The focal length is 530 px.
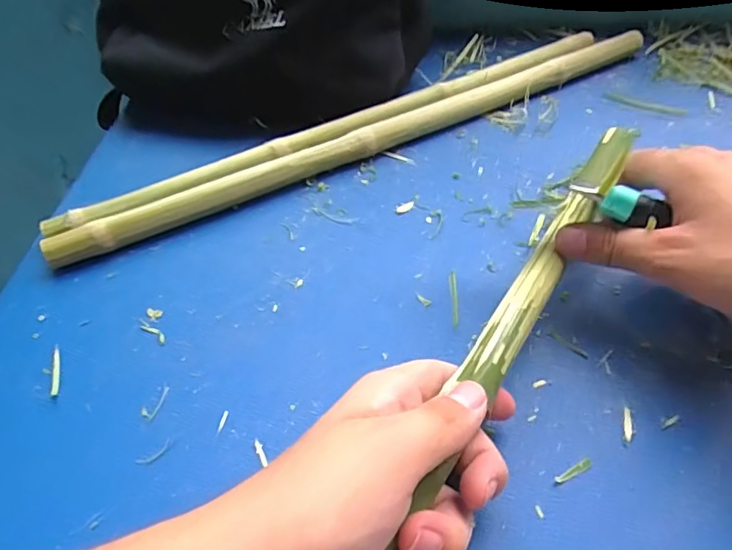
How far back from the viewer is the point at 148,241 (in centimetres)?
36.3

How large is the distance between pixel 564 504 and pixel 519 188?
219 mm

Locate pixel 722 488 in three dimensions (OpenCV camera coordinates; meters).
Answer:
(0.162, 0.097, 0.240)

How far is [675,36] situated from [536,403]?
1.375 feet

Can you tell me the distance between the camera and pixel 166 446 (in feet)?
0.88

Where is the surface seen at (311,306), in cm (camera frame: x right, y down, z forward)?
(-3.3, 1.9, 32.2)

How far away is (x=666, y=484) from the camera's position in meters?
0.24

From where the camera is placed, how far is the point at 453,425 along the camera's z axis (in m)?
0.20

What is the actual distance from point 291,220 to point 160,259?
9.1 centimetres

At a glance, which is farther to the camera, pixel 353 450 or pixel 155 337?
pixel 155 337

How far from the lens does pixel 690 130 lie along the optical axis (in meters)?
0.41

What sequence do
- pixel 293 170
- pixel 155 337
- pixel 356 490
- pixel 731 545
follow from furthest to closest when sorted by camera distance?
pixel 293 170, pixel 155 337, pixel 731 545, pixel 356 490

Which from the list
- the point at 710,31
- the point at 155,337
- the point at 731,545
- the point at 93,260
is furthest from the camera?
the point at 710,31

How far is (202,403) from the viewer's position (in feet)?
0.93

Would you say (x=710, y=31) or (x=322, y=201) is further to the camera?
(x=710, y=31)

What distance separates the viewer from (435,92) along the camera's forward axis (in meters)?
0.43

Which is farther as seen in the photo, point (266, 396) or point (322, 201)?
point (322, 201)

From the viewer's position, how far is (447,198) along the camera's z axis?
1.243ft

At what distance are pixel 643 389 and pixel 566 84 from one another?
0.973 ft

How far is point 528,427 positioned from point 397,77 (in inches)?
11.84

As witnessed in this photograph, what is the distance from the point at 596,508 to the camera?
23.7 cm

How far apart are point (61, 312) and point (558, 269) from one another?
0.30 meters

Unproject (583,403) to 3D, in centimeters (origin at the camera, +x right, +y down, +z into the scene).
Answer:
(11.1, 6.6, 27.0)
